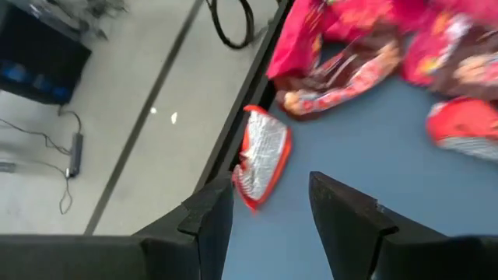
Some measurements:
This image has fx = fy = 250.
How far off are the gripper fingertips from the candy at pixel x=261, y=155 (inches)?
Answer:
2.2 in
